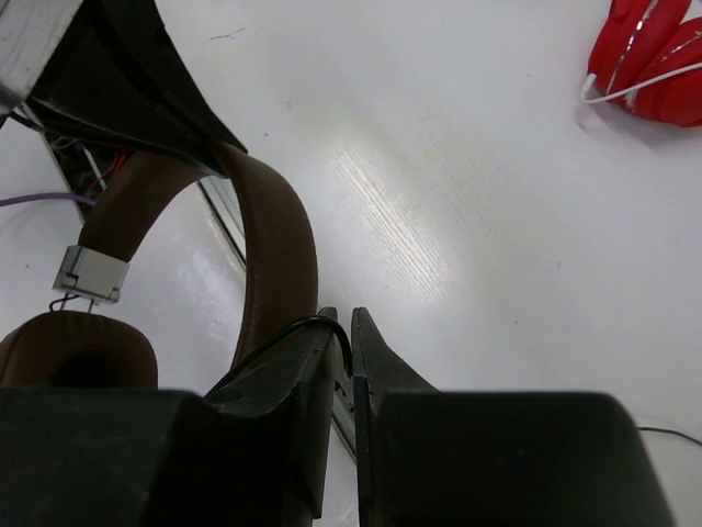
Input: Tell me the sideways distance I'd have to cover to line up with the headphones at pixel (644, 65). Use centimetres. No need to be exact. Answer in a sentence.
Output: The horizontal offset in the image from the tool tip to the headphones at pixel (644, 65) is 22 cm to the right.
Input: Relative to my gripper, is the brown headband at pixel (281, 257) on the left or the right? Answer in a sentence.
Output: To bring the tool in line with the brown headband at pixel (281, 257), nudge it left.
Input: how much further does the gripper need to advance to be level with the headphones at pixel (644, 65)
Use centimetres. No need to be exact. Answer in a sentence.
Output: The approach-axis offset between the TCP and the headphones at pixel (644, 65) is 25 cm.
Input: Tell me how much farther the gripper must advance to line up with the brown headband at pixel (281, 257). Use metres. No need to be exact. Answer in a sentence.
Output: Measured along the approach axis, the fingertips are short of the brown headband at pixel (281, 257) by 0.02 m.
